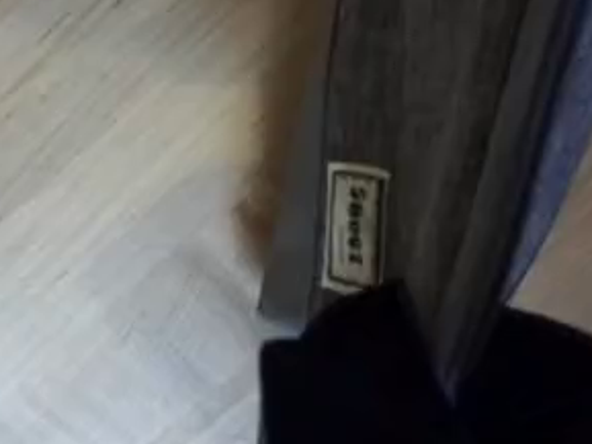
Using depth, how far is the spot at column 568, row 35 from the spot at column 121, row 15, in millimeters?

~135mm.

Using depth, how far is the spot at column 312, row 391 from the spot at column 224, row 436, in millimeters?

~121mm.

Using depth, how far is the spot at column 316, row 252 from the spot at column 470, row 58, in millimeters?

~67mm.

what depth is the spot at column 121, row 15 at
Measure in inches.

~9.3in.

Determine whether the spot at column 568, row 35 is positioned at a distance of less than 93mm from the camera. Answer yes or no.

No.

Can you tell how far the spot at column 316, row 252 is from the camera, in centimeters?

~21.1cm.

